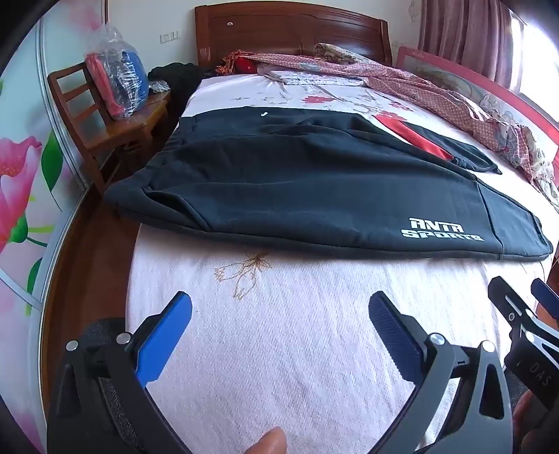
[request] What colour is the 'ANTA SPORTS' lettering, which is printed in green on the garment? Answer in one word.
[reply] White
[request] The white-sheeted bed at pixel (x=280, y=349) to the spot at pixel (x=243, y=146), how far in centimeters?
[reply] 24.7cm.
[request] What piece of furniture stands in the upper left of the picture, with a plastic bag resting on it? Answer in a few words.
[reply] A wooden chair
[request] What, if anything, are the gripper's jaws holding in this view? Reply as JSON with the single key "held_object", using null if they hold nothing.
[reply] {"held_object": null}
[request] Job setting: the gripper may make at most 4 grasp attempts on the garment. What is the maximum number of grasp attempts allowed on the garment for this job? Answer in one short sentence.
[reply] The gripper may make at most 4 grasp attempts.
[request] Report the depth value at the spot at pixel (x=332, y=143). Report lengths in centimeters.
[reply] 28.7cm.
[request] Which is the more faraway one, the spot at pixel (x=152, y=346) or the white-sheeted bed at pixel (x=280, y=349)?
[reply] The white-sheeted bed at pixel (x=280, y=349).
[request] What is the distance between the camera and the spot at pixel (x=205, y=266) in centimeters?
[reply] 19.4cm.
